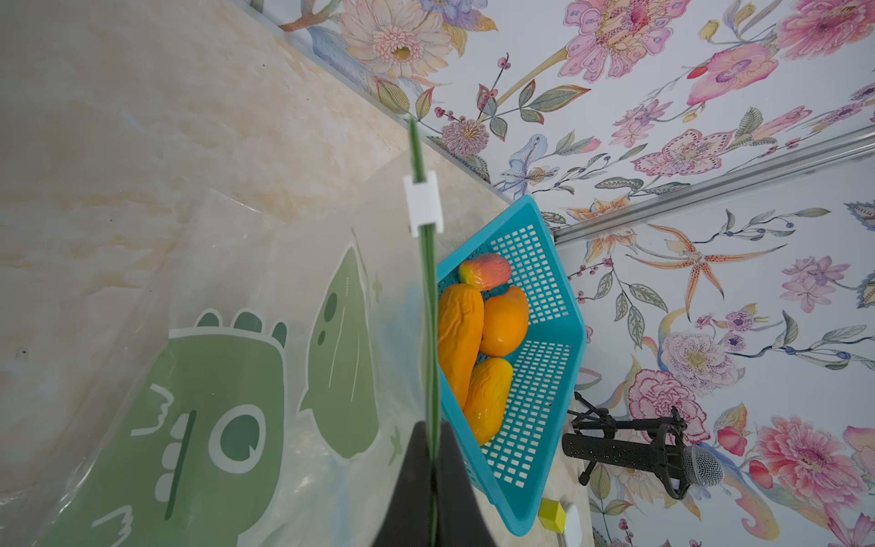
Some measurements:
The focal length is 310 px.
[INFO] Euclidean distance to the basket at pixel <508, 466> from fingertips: 34.7 cm.
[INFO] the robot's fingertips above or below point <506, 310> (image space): Below.
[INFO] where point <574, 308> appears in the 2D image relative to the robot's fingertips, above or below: Above.
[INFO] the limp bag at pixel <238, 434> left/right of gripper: Left.
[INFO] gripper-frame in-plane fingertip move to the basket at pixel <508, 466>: 9.3 cm right, then 28.8 cm down.
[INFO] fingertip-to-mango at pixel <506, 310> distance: 37.5 cm.
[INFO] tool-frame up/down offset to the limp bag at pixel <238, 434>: 12.9 cm down.
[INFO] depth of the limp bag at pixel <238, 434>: 23.9 cm.
